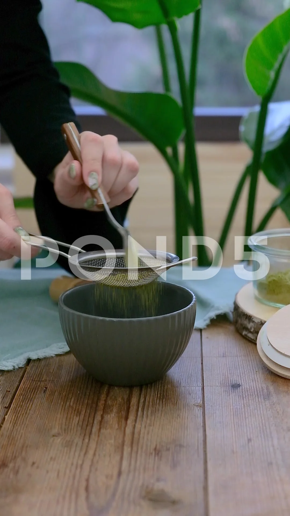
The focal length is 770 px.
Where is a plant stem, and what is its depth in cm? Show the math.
Location: (189, 130)
Edges: (162, 0), (206, 264)
Span in pixels = √((206 - 162)² + (264 - 0)²) = 268 px
Physical span ≈ 37.2 cm
Depth = focal length × physical span / span in pixels = 770 × 37.2 / 268 = 106.9 cm
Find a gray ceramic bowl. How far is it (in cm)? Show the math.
Location: (127, 335)
Edges: (64, 334), (191, 333)
Span in pixels = √((191 - 64)² + (334 - 333)²) = 127 px
Physical span ≈ 11.0 cm
Depth = focal length × physical span / span in pixels = 770 × 11.0 / 127 = 66.7 cm
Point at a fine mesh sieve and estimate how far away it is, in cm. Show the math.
Location: (115, 264)
Edges: (25, 242), (195, 259)
Span in pixels = √((195 - 25)² + (259 - 242)²) = 171 px
Physical span ≈ 15.9 cm
Depth = focal length × physical span / span in pixels = 770 × 15.9 / 171 = 71.6 cm
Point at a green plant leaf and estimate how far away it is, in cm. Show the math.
Location: (128, 105)
Edges: (55, 65), (181, 132)
Span in pixels = √((181 - 55)² + (132 - 65)²) = 143 px
Physical span ≈ 19.6 cm
Depth = focal length × physical span / span in pixels = 770 × 19.6 / 143 = 105.5 cm
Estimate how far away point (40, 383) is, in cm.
69.2
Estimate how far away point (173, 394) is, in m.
0.67
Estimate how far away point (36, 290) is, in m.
0.89
